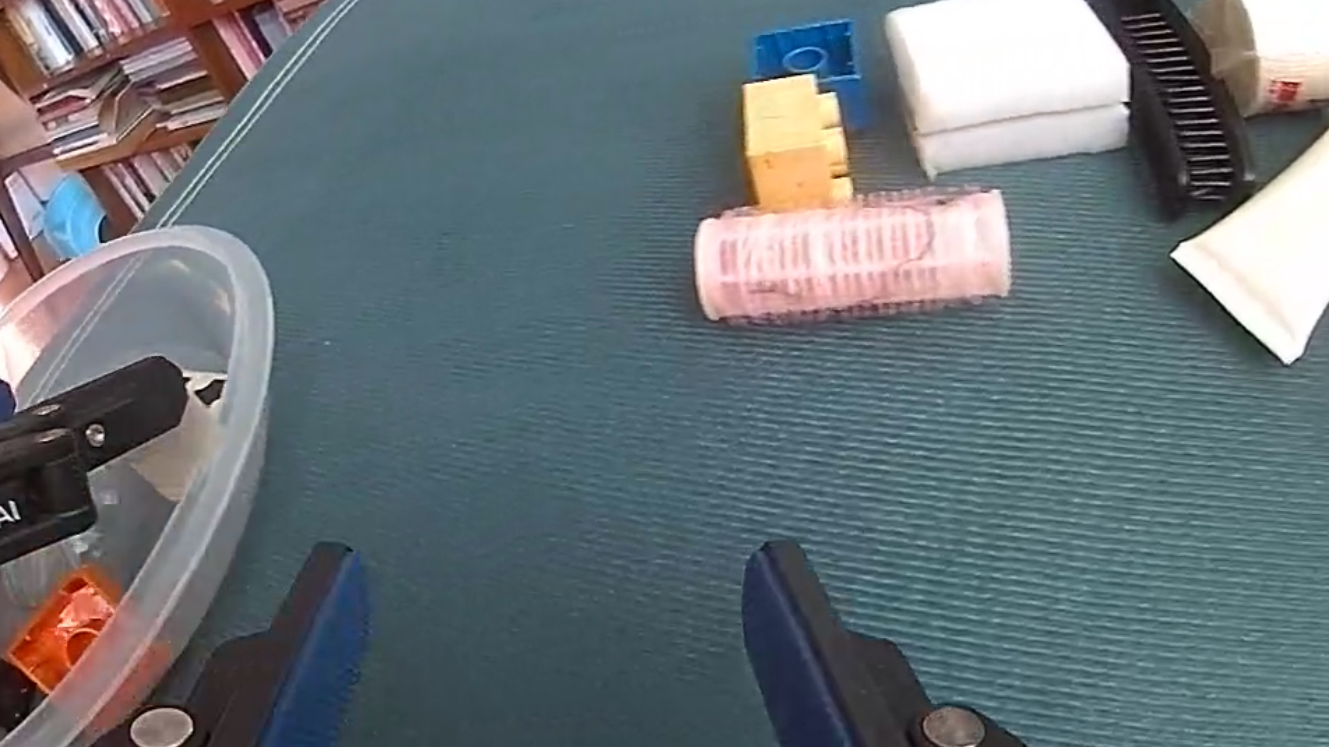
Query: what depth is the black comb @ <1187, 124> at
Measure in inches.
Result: 6 inches
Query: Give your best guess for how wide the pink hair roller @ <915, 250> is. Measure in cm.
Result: 2 centimetres
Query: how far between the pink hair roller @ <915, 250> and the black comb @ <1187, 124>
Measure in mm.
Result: 90 millimetres
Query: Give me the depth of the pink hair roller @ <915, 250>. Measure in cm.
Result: 17 centimetres
